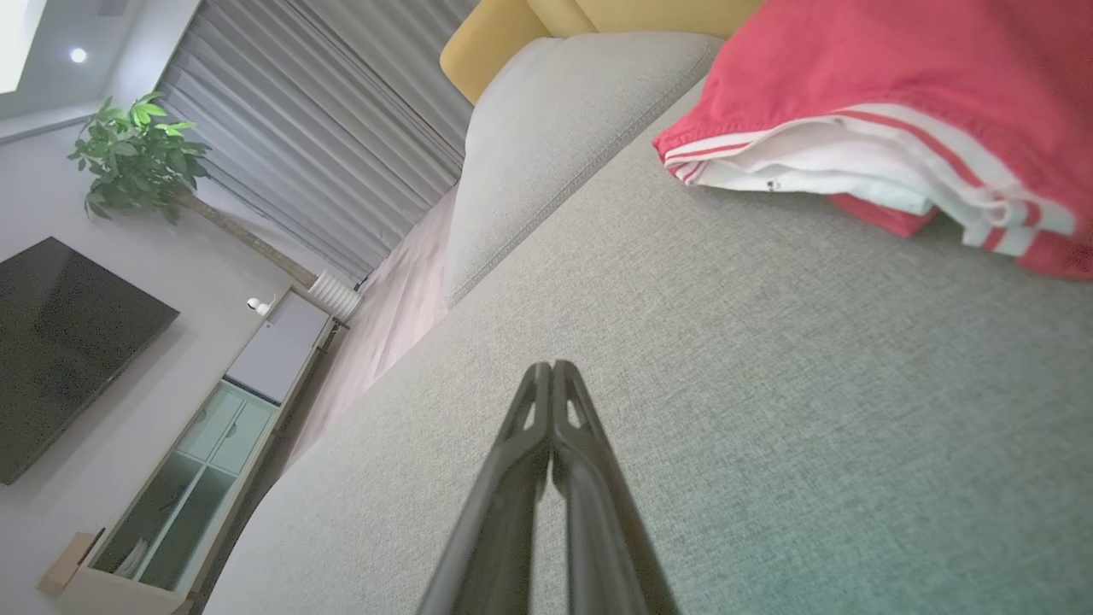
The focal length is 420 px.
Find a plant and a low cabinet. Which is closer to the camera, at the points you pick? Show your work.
Plant: pixel (136, 154), depth ≈ 247.4 cm
Low cabinet: pixel (196, 453), depth ≈ 184.8 cm
Depths: 184.8 < 247.4
Closer to the camera: low cabinet
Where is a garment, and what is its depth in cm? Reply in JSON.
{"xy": [896, 95], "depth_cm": 14.0}
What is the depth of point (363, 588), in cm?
25.9
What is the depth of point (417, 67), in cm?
308.8
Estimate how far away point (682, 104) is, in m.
0.360
